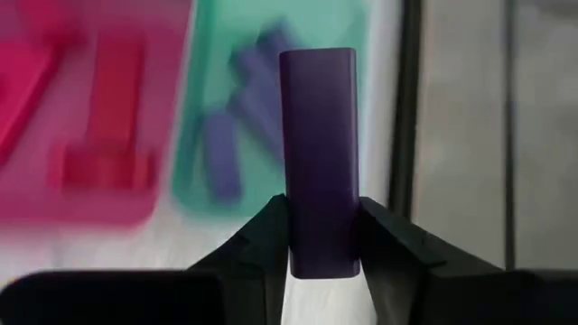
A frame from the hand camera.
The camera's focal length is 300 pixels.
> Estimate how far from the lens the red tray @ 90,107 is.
22.9 centimeters.
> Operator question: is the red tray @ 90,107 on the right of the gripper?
No.
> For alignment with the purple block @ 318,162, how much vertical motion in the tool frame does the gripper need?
Up 2.4 centimeters.
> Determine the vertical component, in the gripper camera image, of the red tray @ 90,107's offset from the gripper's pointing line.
Up 1.5 centimeters.
